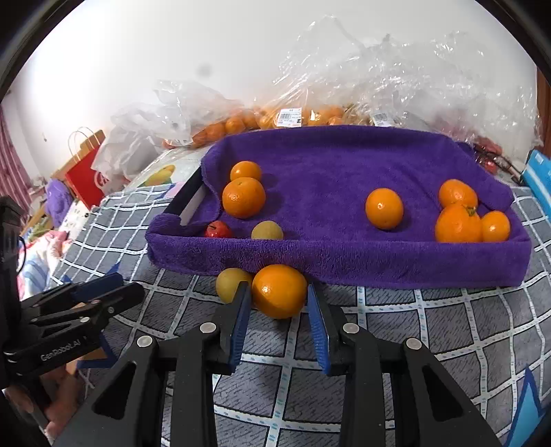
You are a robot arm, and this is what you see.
Input: 210 mm — is the checked cloth at pixel <430, 326> closer than that to the camera?
Output: yes
Input: ok so the point at <318, 307> and the point at <292, 328>, which one is further away from the camera in this shot
Output: the point at <292, 328>
Input: If I drew a straight line from the orange at pixel <280, 291> to the checked cloth at pixel <430, 326>, how long would it be?
Output: 101 mm
Input: What distance is the point at <302, 189> from the camera at?
Output: 211 mm
Input: Give me the range from the camera to the orange at pixel <280, 291>.
Output: 111 mm
Input: Is the point at <165, 343> further away from the camera than the point at <425, 255>?
Output: no
Input: Report the depth value at the point at <305, 182>.
Output: 220 mm
